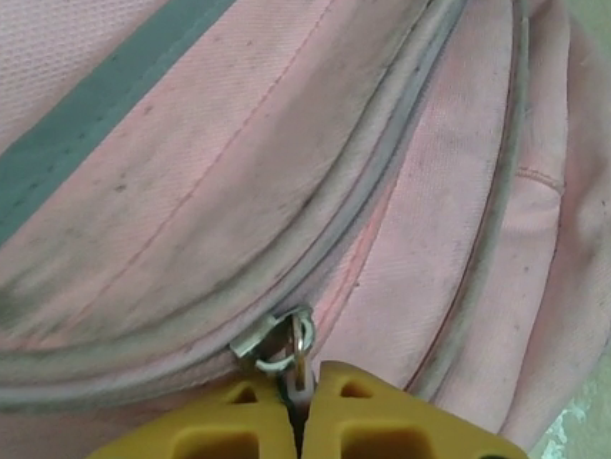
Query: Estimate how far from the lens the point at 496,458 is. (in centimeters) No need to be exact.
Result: 6 cm
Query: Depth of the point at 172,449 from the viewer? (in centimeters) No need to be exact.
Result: 7 cm
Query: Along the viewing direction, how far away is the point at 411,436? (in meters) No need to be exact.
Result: 0.07 m
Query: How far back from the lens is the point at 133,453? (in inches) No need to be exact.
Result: 3 in
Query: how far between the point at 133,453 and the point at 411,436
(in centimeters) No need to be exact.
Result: 3 cm
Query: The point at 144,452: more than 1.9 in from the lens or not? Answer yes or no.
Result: yes
